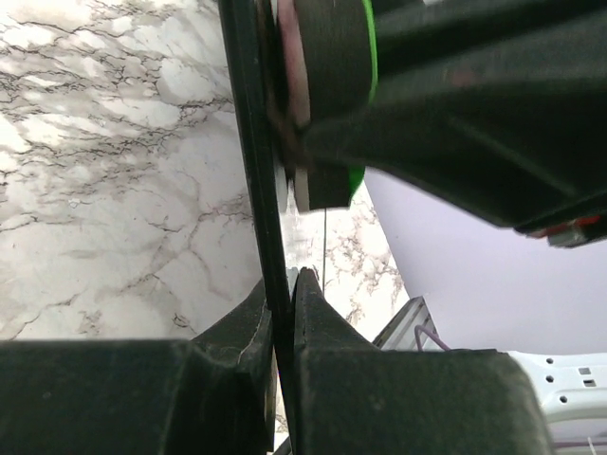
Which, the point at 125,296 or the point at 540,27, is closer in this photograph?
the point at 540,27

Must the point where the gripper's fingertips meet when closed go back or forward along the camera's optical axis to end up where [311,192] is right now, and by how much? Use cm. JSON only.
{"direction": "back", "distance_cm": 3.7}

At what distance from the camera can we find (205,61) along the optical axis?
0.393 m

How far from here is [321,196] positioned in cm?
11.4

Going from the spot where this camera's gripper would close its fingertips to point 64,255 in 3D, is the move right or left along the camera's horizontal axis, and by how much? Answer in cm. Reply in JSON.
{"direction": "left", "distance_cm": 13.2}

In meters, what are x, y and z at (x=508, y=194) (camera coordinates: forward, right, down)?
(0.112, 0.061, -0.011)

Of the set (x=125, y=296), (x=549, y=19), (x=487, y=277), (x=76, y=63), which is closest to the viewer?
(x=549, y=19)

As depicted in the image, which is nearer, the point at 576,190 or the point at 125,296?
the point at 576,190

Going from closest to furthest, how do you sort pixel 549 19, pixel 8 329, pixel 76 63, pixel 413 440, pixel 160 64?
pixel 413 440 → pixel 549 19 → pixel 8 329 → pixel 76 63 → pixel 160 64

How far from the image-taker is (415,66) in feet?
0.300

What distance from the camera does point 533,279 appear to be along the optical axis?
0.604 m

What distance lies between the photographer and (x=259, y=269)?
0.350 metres

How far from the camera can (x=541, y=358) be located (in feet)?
1.167

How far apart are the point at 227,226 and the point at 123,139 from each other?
0.109 m

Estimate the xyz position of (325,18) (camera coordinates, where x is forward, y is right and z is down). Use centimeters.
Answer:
(6.4, 0.3, -3.7)

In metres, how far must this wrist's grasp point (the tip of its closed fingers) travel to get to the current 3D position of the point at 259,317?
0.055

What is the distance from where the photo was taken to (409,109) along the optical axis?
0.268 feet

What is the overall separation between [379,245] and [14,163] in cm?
52.6

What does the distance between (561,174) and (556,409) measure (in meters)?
0.333

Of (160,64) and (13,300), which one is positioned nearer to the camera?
(13,300)

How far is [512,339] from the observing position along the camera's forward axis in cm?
63.5

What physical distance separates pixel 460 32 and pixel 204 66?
35.9 centimetres

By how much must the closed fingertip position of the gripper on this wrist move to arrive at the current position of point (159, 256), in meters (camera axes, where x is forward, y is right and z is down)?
(0.115, -0.098, -0.001)

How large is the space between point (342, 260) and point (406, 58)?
0.423 meters

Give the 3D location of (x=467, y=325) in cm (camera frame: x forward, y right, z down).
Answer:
(66.9, 29.2, 17.0)

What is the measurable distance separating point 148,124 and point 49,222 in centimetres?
12.0

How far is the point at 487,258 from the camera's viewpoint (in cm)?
63.2
